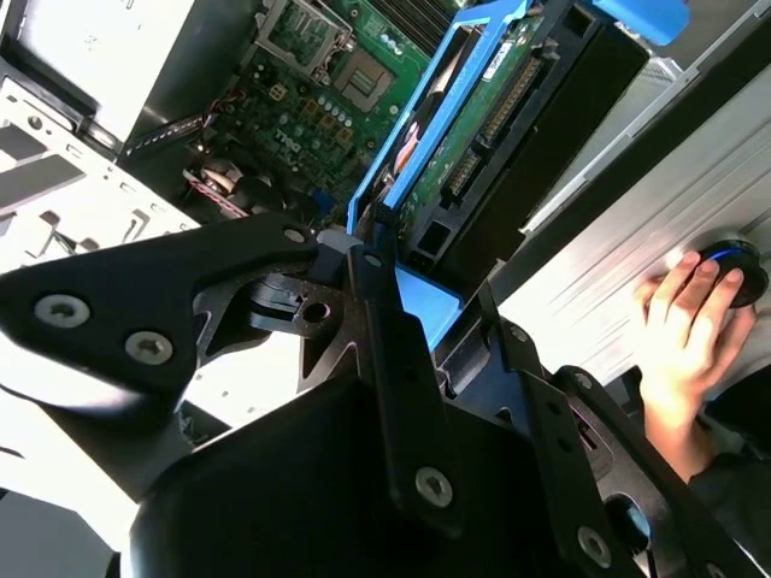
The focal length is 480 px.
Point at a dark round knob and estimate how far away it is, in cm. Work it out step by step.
Pixel: (735, 253)
Edges: (721, 241), (757, 299)
Size in pixels = √((757 - 721)² + (299 - 241)²) = 68 px
Actual size ≈ 6.2 cm
Distance from the camera = focal length × actual size / size in pixels = 480 × 6.2 / 68 = 43.8 cm
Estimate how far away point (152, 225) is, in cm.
49.3
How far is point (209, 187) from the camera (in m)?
0.316
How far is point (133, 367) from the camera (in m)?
0.065
